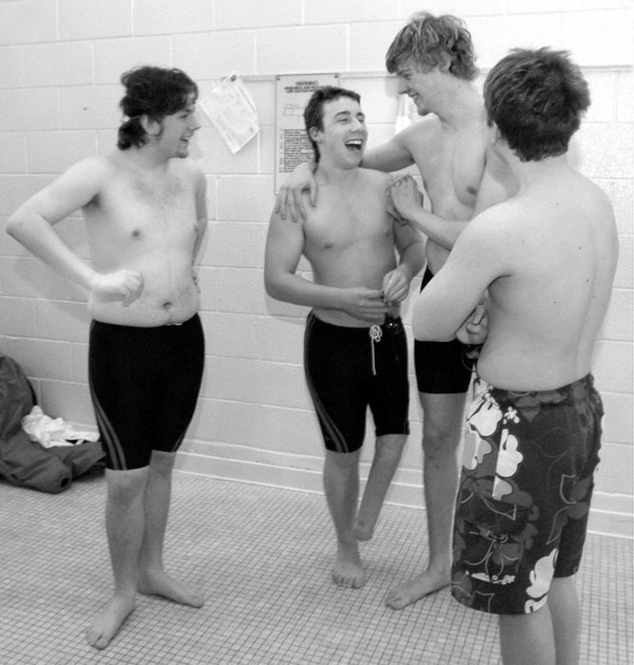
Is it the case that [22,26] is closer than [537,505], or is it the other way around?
[537,505]

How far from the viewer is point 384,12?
2951 millimetres

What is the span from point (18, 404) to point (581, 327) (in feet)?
8.89

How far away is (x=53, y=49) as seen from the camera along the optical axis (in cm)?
341

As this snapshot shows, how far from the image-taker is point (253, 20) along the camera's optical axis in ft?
10.2

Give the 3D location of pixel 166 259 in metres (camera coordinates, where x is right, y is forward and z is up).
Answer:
(-0.43, 2.25, 0.21)

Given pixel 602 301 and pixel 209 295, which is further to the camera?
pixel 209 295

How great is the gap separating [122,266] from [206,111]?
4.08 ft

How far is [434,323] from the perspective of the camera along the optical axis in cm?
159

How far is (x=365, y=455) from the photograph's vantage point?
3.31 meters

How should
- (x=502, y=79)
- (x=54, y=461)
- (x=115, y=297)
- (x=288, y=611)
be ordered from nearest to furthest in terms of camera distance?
(x=502, y=79) → (x=115, y=297) → (x=288, y=611) → (x=54, y=461)

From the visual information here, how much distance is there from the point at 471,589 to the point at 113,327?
118 cm

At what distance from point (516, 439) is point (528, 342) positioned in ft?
0.63

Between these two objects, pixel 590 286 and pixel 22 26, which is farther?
pixel 22 26

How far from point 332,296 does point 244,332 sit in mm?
1123

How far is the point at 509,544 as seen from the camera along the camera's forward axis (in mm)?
1559

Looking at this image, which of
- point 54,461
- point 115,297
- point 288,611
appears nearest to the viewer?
point 115,297

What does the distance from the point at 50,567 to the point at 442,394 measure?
145cm

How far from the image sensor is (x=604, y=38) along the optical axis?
107 inches

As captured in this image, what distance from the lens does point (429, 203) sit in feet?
9.88

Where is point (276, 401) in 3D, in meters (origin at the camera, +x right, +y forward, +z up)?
(-0.18, 3.40, -0.30)

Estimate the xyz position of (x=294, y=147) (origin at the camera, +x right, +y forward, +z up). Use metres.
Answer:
(-0.09, 3.14, 0.73)

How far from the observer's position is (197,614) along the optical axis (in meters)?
2.42
